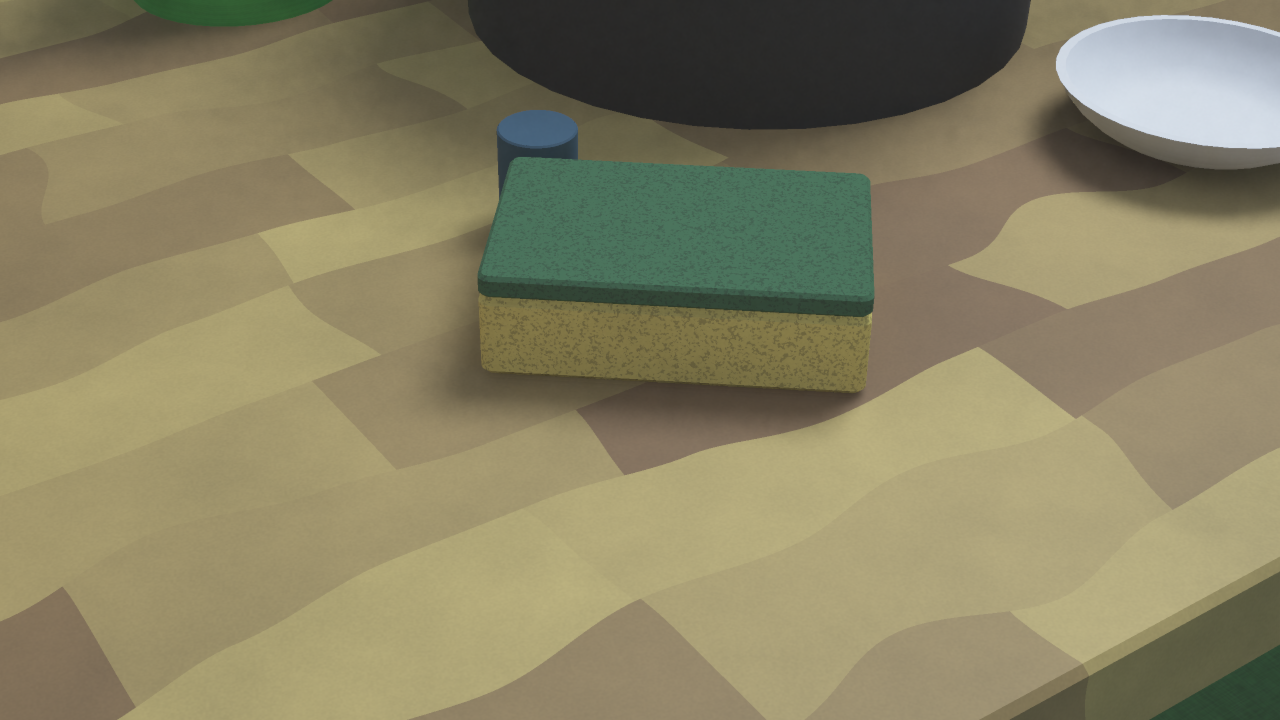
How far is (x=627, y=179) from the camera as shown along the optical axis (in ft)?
1.595

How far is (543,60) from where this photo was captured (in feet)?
1.932

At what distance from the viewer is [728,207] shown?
475 millimetres

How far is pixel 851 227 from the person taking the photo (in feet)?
1.532

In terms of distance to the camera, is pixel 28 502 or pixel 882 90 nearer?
pixel 28 502

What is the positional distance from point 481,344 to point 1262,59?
11.20 inches

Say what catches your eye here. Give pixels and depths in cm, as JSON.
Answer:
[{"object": "sponge", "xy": [679, 275], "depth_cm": 44.7}]

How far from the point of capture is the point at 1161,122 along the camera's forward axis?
1.871 ft

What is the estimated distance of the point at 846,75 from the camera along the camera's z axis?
0.565 metres

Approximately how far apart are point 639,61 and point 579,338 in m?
0.143

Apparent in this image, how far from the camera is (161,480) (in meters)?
0.427

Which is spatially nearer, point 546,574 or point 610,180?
point 546,574

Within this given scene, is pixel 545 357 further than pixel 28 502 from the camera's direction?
Yes

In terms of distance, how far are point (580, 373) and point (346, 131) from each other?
151 millimetres

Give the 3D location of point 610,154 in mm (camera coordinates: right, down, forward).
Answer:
(-9, -62, 558)

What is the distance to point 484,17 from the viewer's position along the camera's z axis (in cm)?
61.3

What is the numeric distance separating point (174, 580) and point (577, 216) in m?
0.138

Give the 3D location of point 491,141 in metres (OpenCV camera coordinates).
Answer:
(-0.045, -0.066, 0.564)
